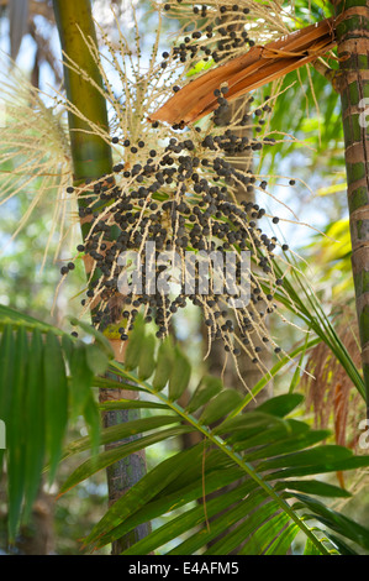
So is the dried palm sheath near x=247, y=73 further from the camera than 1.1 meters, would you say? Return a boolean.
true
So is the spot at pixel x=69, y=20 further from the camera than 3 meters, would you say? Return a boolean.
false
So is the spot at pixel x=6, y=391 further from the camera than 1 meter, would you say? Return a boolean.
true
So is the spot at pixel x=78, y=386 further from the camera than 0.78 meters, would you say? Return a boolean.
true
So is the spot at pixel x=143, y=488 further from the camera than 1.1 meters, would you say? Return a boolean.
true
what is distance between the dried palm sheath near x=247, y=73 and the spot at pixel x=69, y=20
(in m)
0.44 meters
